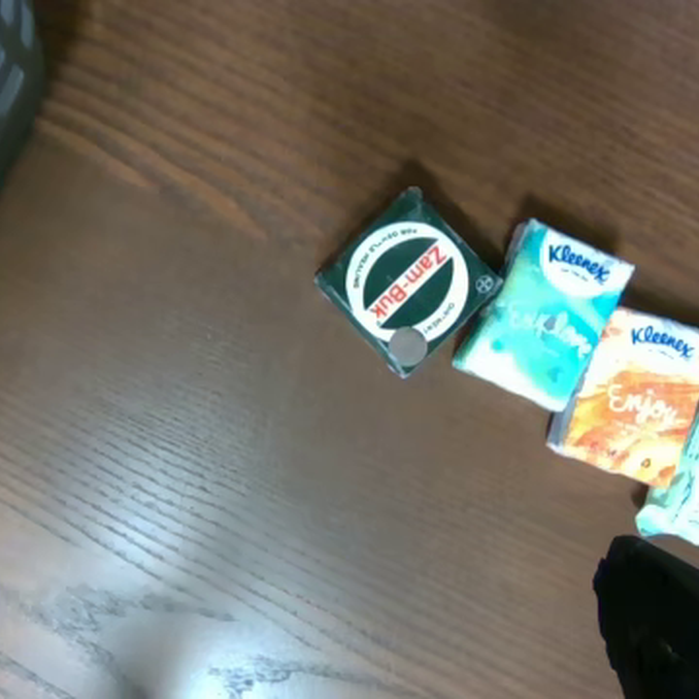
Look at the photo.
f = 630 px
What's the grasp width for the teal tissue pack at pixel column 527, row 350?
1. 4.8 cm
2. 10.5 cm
1
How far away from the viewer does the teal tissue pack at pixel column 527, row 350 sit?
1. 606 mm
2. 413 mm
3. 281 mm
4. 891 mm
3
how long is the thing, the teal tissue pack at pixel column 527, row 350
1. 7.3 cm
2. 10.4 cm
1
